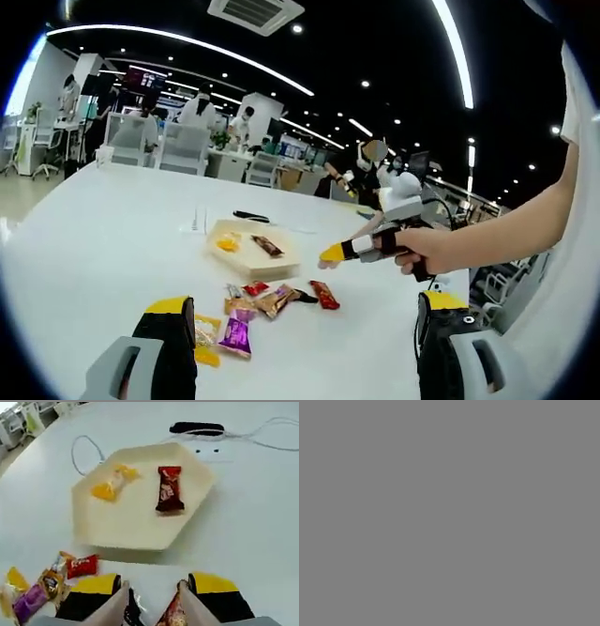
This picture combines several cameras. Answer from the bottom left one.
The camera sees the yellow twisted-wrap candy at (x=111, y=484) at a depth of 29.3 centimeters.
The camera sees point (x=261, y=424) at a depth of 33.2 centimeters.
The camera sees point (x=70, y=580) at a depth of 22.4 centimeters.
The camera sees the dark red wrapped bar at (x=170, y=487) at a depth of 26.2 centimeters.
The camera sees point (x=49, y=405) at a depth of 274.7 centimeters.
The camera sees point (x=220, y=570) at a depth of 18.9 centimeters.
